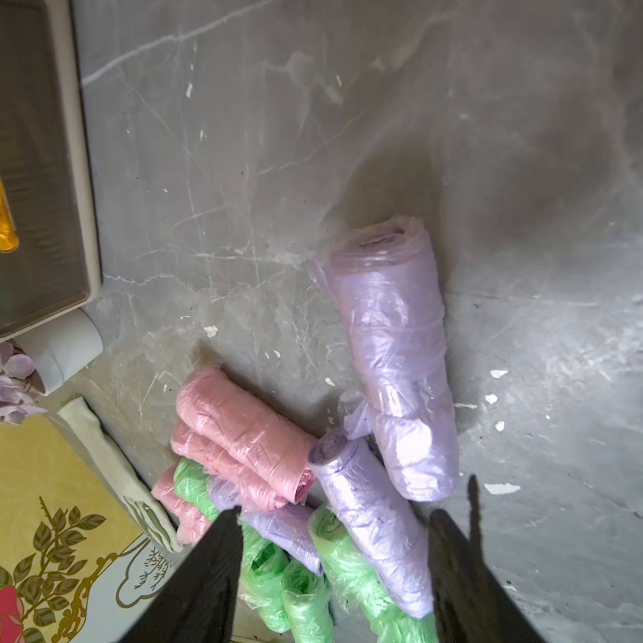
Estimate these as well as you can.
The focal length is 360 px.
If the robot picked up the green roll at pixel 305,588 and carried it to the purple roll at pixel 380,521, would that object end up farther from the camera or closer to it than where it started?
closer
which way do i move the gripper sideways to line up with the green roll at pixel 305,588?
left
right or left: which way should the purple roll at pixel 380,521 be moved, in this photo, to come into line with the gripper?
left
